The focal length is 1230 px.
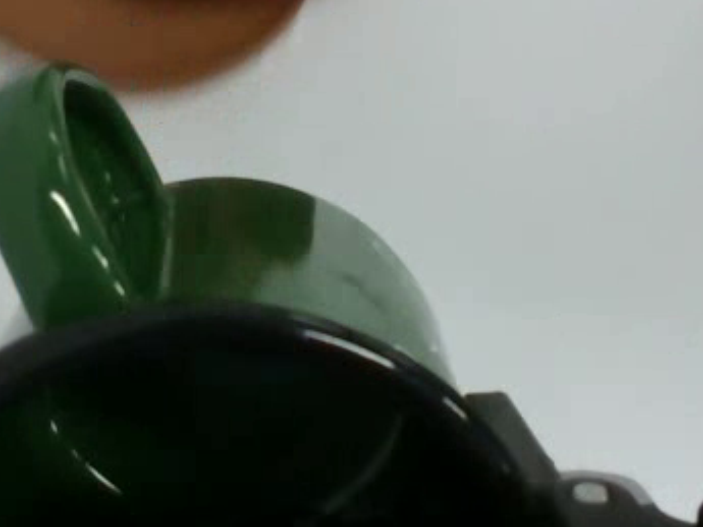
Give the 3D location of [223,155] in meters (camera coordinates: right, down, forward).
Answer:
(-0.047, -0.040, 0.451)

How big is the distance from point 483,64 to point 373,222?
76 millimetres

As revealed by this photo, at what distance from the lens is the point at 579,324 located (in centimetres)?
45.0

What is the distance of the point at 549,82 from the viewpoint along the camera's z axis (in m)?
0.474

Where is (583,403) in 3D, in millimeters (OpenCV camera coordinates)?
(82, 50, 443)

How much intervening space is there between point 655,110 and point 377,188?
109 mm

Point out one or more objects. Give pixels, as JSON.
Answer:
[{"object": "handle", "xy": [82, 188]}]

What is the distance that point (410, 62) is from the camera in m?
0.470

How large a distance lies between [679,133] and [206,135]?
0.175 m

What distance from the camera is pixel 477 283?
0.450 m

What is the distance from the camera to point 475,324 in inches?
17.57

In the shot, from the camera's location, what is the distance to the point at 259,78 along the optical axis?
0.461 m

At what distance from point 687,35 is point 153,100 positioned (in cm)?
20.3

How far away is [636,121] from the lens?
0.473 m

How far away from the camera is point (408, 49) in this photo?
1.545 feet
